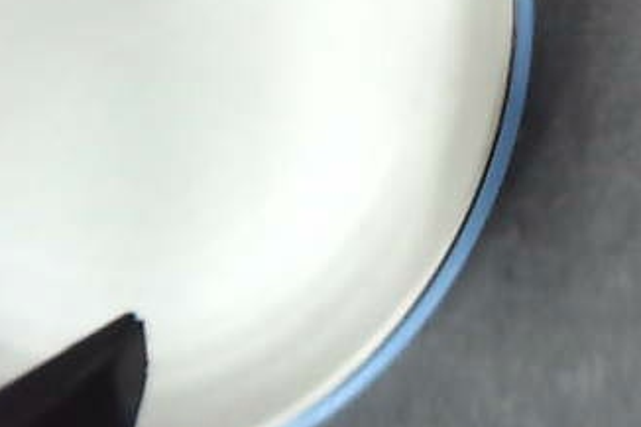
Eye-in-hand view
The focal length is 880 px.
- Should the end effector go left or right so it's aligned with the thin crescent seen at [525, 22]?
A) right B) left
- A
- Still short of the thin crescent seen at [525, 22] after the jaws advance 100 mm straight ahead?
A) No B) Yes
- A
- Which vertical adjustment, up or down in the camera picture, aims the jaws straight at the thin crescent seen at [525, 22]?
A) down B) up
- B
